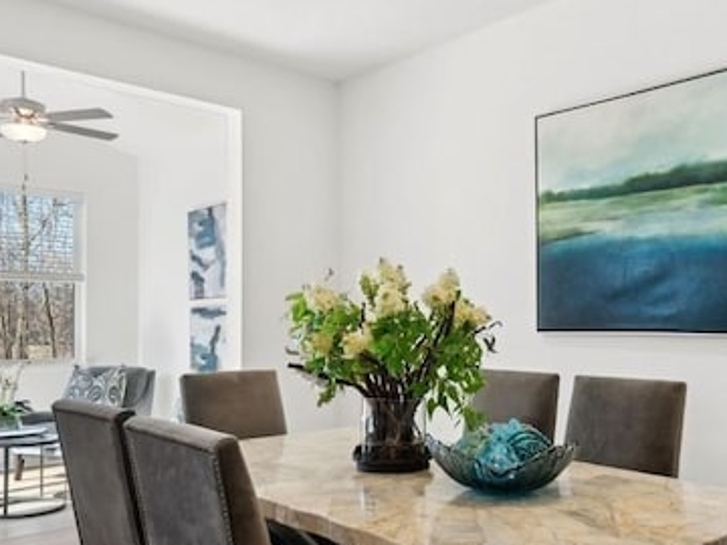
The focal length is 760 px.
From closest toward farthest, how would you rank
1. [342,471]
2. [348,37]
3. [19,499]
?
[342,471] → [348,37] → [19,499]

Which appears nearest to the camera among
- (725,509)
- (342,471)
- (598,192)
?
(725,509)

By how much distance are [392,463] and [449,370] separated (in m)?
0.31

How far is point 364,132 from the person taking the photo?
4553mm

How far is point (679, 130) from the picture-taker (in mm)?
2857

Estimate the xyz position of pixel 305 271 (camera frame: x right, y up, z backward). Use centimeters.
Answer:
(-33, 0, -455)

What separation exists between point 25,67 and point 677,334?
3.05 metres

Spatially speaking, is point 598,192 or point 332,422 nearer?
point 598,192

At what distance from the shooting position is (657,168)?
291cm

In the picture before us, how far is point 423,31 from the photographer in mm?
3882

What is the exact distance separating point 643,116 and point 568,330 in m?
0.94

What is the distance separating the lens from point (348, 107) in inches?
184

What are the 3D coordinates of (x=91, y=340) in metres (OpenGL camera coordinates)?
(-2.24, -0.58, -6.62)

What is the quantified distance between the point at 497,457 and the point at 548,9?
2433 millimetres

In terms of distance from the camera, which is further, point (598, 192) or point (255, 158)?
point (255, 158)

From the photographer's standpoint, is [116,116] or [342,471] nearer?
[342,471]

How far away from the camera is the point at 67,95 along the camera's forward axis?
5740 millimetres

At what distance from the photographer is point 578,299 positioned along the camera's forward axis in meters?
3.21

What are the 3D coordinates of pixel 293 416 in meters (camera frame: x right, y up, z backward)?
(-0.39, -0.84, -4.44)

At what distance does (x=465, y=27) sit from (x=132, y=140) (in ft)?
11.9

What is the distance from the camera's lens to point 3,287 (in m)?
6.38

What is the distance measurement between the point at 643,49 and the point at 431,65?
4.30 feet

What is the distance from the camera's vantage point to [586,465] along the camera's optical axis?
2121mm
